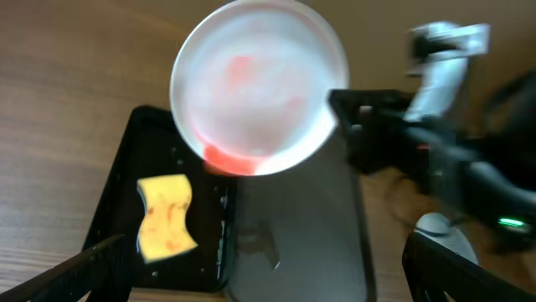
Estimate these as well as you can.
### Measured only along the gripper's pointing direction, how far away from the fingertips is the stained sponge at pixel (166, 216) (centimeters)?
23.1 cm

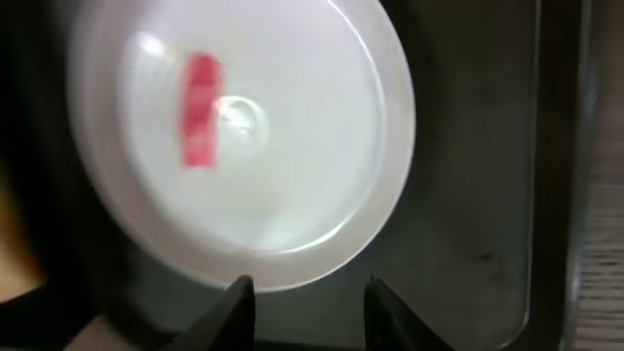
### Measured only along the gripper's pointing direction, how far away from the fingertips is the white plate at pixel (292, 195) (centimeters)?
8.9 cm

